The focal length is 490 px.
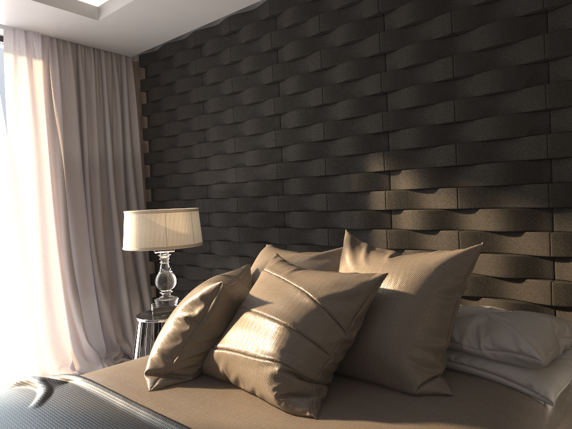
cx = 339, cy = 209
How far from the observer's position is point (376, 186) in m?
2.57

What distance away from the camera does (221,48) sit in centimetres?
333

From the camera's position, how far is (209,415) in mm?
1513

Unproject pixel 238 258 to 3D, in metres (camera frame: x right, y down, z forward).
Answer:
(-0.68, 0.33, 3.30)

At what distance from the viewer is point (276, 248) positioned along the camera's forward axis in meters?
2.40

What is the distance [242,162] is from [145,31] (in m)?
1.21

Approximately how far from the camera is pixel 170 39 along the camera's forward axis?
152 inches

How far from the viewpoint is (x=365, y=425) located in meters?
1.39

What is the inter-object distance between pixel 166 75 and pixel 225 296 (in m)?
2.58

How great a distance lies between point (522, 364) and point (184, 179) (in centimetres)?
284

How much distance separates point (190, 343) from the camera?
179cm

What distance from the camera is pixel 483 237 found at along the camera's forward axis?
7.19ft

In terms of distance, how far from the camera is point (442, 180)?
7.59 ft

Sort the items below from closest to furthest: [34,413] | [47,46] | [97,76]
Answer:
[34,413], [47,46], [97,76]

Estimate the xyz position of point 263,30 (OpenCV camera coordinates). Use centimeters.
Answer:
(-48, -112, 306)

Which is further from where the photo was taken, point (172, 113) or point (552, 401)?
point (172, 113)

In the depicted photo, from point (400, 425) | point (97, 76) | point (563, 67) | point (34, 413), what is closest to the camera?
point (400, 425)

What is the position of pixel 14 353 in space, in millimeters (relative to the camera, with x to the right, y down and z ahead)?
(-2208, 979, 3334)

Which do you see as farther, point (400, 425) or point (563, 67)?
point (563, 67)

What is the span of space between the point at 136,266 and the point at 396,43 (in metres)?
2.84

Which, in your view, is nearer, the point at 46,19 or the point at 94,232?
the point at 46,19

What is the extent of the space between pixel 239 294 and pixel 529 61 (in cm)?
150

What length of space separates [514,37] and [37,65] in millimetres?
3173
